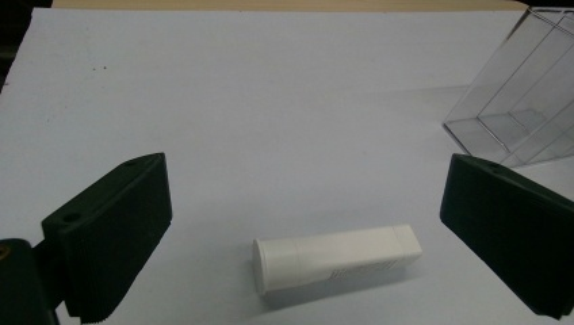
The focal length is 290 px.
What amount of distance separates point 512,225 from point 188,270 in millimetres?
142

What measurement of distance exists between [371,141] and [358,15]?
229 mm

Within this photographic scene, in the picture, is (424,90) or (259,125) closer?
(259,125)

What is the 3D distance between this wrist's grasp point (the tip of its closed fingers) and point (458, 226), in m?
0.052

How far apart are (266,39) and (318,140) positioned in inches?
5.82

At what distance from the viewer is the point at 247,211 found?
18.2 cm

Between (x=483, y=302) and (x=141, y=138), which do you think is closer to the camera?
(x=483, y=302)

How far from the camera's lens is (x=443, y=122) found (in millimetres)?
262

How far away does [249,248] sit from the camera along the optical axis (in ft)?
0.549

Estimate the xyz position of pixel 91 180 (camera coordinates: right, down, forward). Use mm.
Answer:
(-120, 11, 179)

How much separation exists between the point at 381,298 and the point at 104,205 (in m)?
0.148

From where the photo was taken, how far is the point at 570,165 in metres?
0.251

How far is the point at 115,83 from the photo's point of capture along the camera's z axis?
0.776 ft

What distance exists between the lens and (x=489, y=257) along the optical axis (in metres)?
0.082

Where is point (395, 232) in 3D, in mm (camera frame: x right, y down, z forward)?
(61, 39, 163)

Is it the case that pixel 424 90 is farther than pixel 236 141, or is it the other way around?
pixel 424 90

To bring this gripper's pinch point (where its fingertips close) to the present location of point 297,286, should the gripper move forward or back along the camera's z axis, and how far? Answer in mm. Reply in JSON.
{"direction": "forward", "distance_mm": 46}

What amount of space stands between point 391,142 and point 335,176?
66mm

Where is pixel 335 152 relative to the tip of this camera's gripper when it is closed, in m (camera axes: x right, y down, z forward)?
(0.027, -0.010, 0.113)

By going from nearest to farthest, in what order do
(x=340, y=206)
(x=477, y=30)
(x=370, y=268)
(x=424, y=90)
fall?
(x=370, y=268), (x=340, y=206), (x=424, y=90), (x=477, y=30)

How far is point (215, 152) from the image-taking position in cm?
20.8

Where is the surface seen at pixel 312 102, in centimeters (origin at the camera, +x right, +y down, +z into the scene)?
(2.2, -5.3, 25.8)

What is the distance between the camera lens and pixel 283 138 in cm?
22.6

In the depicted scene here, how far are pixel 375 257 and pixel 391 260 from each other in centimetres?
1.1

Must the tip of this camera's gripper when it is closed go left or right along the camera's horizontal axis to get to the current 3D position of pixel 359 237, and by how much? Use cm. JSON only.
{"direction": "right", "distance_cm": 2.9}

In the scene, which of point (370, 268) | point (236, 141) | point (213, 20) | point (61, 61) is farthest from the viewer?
point (213, 20)

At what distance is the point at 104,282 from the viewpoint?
2.51 inches
